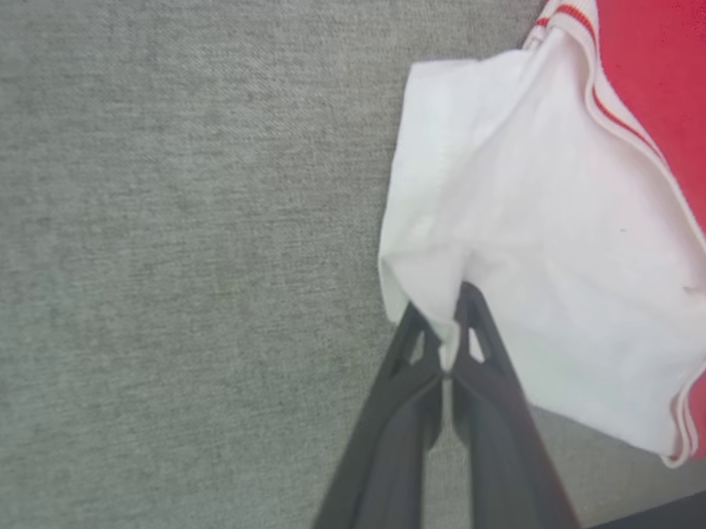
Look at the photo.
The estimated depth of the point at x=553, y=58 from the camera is 13.8 cm.
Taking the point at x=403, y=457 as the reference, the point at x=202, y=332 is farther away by 7.6 cm.
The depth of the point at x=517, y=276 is 13.7 cm.
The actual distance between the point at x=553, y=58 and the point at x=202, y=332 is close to 12.7 cm.
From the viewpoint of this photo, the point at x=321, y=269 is 14.3 cm away.
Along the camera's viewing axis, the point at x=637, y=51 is 15.2 cm out.
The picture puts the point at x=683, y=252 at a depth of 14.1 cm.
